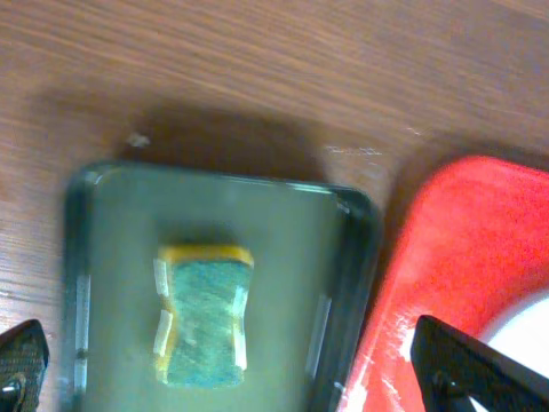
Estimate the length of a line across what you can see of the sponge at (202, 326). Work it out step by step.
Actual size: about 10.1 cm
Opposite edges: (202, 387), (204, 246)
Size in pixels = sqrt((204 - 202)^2 + (387 - 246)^2) = 141 px
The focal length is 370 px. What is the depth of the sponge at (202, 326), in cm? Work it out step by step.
Distance = focal length * actual size / size in pixels = 370 * 10.1 / 141 = 26.5 cm
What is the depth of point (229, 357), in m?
0.26
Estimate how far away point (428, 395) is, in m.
0.09
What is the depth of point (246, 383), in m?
0.29
